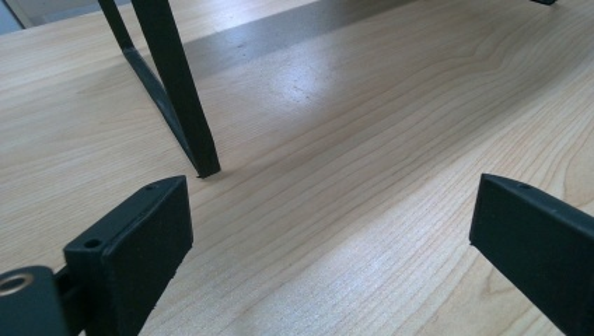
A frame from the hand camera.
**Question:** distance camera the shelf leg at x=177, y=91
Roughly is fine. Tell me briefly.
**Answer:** About 11 cm from the camera.

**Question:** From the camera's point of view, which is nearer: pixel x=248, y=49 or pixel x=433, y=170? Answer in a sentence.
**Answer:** Pixel x=433, y=170 is closer.

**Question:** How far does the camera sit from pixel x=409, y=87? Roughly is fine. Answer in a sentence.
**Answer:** It's 19 cm away.

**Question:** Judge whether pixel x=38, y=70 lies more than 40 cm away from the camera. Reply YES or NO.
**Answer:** NO

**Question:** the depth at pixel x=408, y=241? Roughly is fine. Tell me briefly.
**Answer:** Roughly 11 cm from the viewpoint.

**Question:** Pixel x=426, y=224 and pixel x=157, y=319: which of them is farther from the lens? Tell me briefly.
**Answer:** Looks like pixel x=426, y=224.

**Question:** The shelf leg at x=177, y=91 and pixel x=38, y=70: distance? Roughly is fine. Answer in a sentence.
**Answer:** I'd say 19 cm.

